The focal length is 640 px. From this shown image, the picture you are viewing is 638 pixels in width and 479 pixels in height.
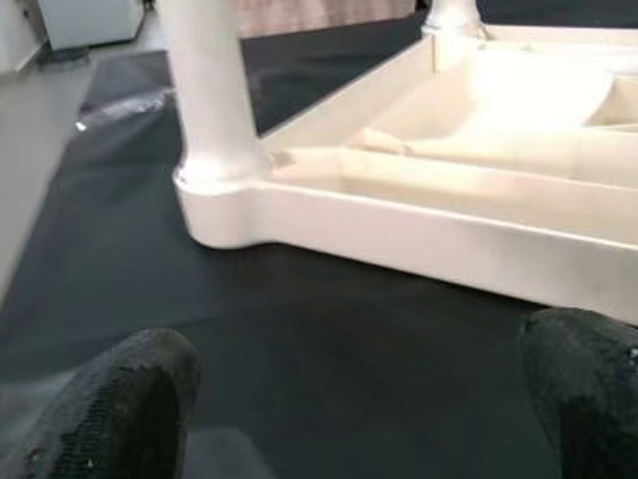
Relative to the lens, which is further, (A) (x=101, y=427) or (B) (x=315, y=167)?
(B) (x=315, y=167)

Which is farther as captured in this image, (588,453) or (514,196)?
(514,196)

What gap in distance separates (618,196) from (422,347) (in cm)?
10.8

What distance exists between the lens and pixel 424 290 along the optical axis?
273 millimetres

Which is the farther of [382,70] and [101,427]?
[382,70]

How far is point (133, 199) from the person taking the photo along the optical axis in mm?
376

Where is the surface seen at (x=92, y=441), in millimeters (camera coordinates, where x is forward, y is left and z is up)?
(67, 24, -21)

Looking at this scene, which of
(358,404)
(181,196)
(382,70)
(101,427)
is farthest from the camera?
(382,70)

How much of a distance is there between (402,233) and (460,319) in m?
0.044

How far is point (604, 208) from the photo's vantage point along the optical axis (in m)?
0.276

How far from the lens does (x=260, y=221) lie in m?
0.310

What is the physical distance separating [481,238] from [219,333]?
11.1 centimetres

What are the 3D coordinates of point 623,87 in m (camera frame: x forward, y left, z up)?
(0.401, -0.188, 0.094)

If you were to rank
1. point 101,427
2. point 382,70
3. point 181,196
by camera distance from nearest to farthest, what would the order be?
point 101,427
point 181,196
point 382,70

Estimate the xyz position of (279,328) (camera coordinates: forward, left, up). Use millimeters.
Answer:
(260, 16, -36)

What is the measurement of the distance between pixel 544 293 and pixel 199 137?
16.7 centimetres

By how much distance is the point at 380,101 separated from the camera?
0.426m

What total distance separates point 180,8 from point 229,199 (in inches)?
3.34

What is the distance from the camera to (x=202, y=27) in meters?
0.278

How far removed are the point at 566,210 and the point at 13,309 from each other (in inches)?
9.89

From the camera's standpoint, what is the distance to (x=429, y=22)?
549 millimetres

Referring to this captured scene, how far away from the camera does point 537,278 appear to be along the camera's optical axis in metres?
0.245

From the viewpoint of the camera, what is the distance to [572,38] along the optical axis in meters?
0.492
